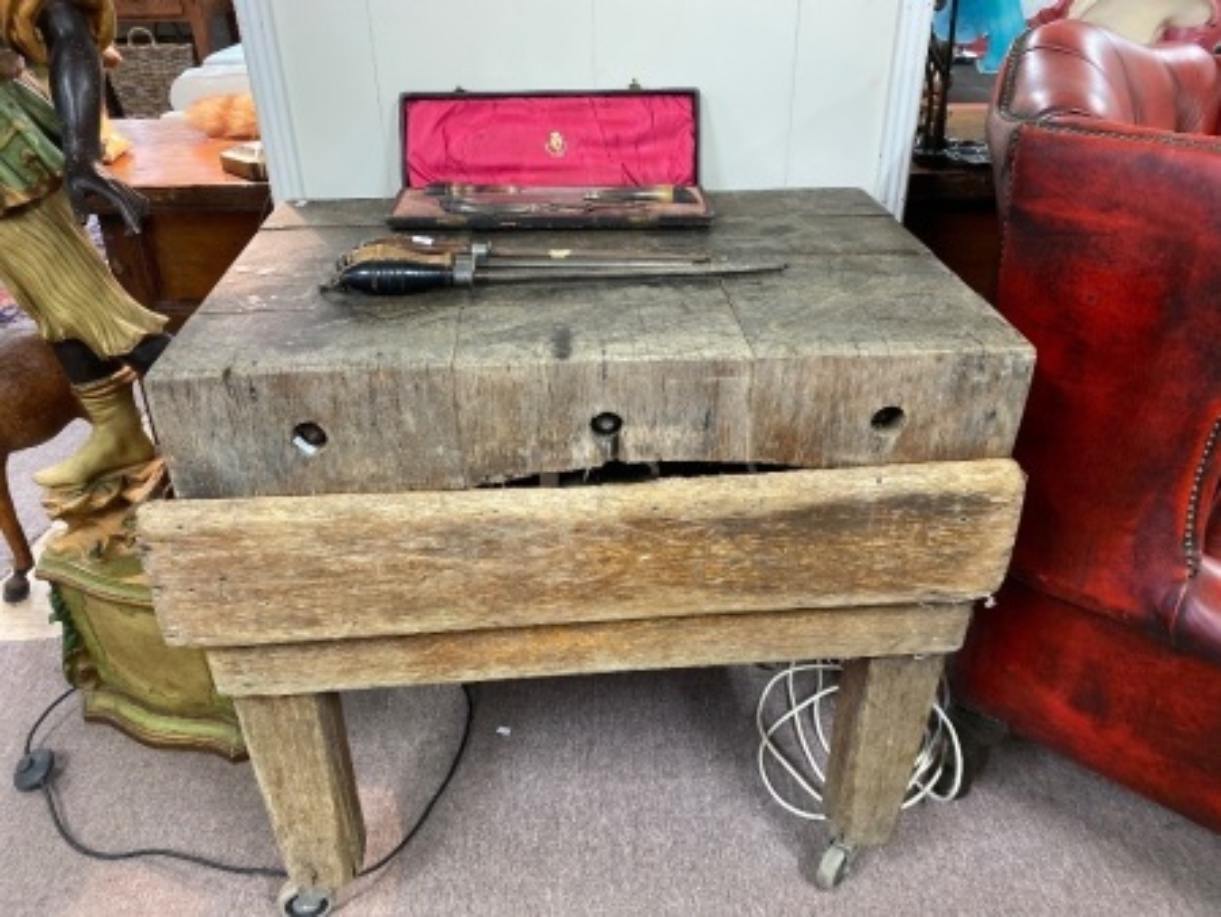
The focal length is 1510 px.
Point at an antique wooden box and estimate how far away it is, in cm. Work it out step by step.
Pixel: (549, 161)
Opposite edges: (402, 161), (698, 158)
Apparent size = √((698 − 402)² + (161 − 158)²) = 296 px
Actual size ≈ 36.6 cm
Distance from the camera = focal length × actual size ÷ apparent size = 1510 × 36.6 ÷ 296 = 186.7 cm
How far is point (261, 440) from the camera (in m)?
1.437
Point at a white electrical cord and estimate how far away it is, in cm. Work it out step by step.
Pixel: (815, 742)
Opposite edges: (755, 723), (961, 766)
Apparent size = √((961 − 755)² + (766 − 723)²) = 210 px
Actual size ≈ 28.3 cm
Distance from the camera = focal length × actual size ÷ apparent size = 1510 × 28.3 ÷ 210 = 203.5 cm
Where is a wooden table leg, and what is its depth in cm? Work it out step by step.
Pixel: (875, 750)
Opposite edges: (837, 883), (902, 657)
Apparent size = √((902 − 837)² + (883 − 657)²) = 235 px
Actual size ≈ 26.8 cm
Distance from the camera = focal length × actual size ÷ apparent size = 1510 × 26.8 ÷ 235 = 172.2 cm
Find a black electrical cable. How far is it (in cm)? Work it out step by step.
Pixel: (212, 864)
Opposite edges: (55, 820), (446, 788)
Apparent size = √((446 − 55)² + (820 − 788)²) = 392 px
Actual size ≈ 49.0 cm
Distance from the camera = focal length × actual size ÷ apparent size = 1510 × 49.0 ÷ 392 = 188.8 cm
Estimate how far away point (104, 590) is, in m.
1.900
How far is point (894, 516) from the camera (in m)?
1.497
